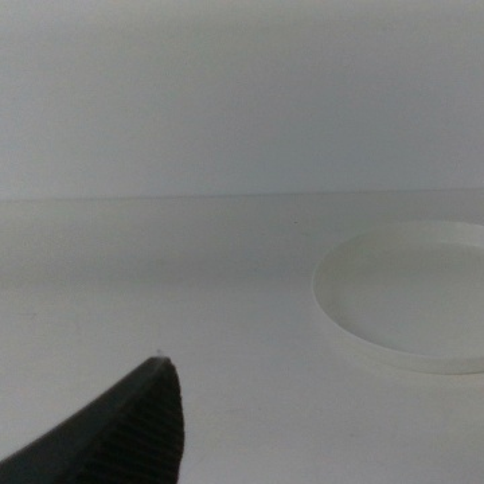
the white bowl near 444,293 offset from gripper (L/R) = right by 76 mm
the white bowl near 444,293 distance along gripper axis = 320 mm
